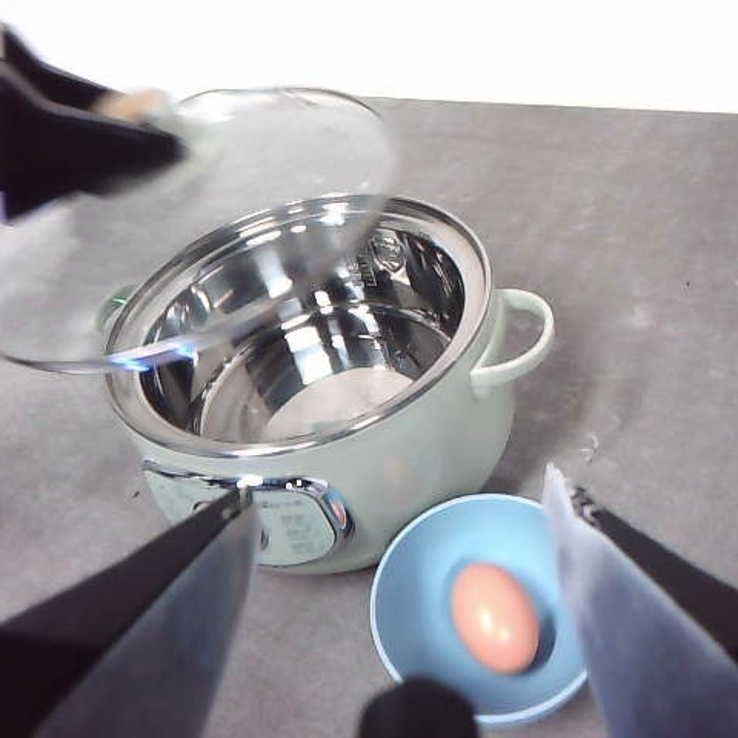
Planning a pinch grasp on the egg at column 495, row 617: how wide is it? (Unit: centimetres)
4.2 cm
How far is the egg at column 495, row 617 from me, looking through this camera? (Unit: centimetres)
35.9 cm
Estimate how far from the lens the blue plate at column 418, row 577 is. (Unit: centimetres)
38.8 cm
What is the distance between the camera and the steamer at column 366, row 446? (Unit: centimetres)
34.8 cm
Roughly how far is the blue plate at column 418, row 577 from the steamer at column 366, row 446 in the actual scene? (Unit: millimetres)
91 mm
